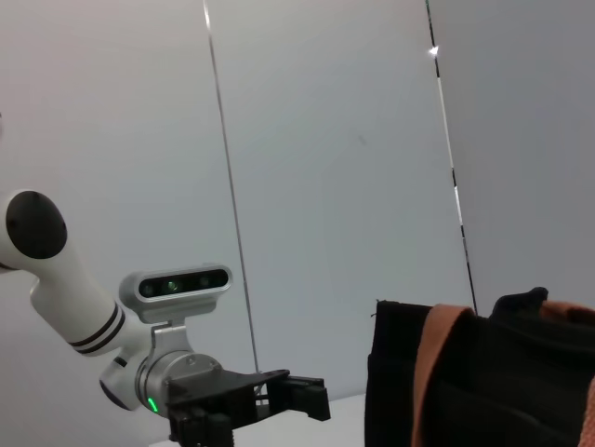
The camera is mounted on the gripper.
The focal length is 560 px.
camera distance: point (453, 241) less than point (97, 263)? No
How far is point (93, 144) from me, looking through this camera? [cm] It's roughly 82.0 cm from the lens.
Between point (558, 181) and point (20, 28), what's the distance? [cm] It's about 77.4 cm.
So how far away from us is point (554, 99) in this picture? [cm] Looks like 76.4 cm.
What distance is point (558, 181) from the camera at? [cm] Somewhere near 77.6 cm.
How far off is point (93, 144) from point (554, 99)? [cm] Roughly 64.6 cm in a straight line.
